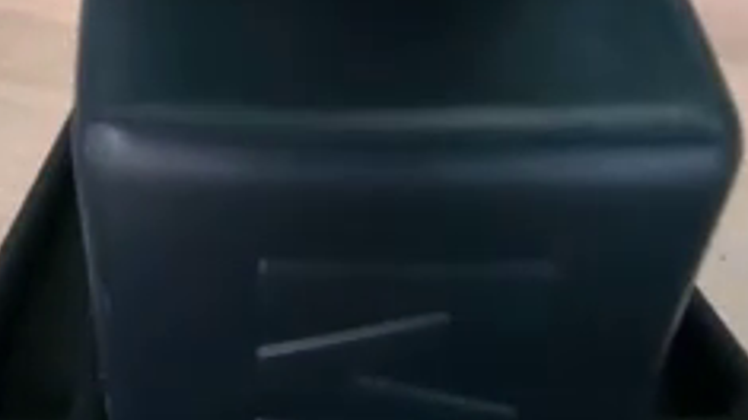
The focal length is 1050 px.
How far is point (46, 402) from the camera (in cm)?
8.5
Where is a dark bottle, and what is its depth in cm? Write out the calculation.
Location: (409, 119)
Edges: (81, 68), (717, 68)
Apparent span = 717 - 81 = 636 px
Physical span ≈ 3.6 cm
Distance = focal length × physical span / apparent span = 1050 × 3.6 / 636 = 5.9 cm
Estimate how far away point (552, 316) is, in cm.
6.2
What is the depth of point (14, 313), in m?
0.091
